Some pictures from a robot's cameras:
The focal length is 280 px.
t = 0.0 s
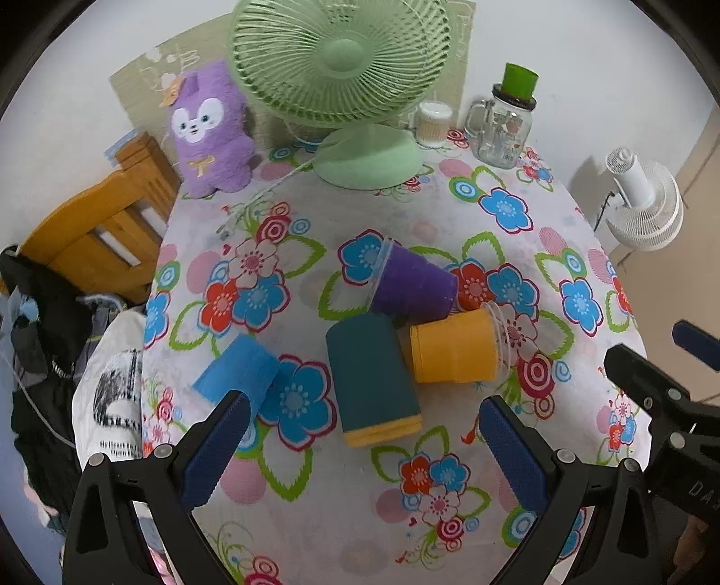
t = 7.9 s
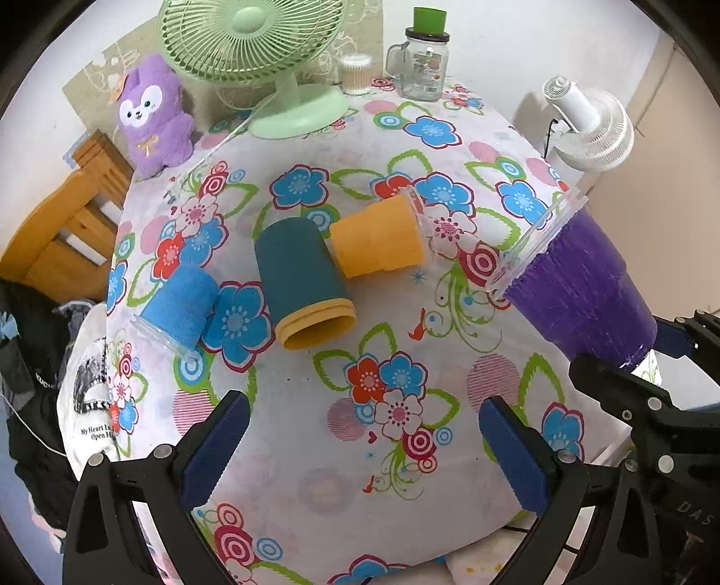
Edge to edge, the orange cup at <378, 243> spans 0.074 m.
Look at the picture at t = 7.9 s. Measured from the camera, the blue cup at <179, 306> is 0.208 m away.
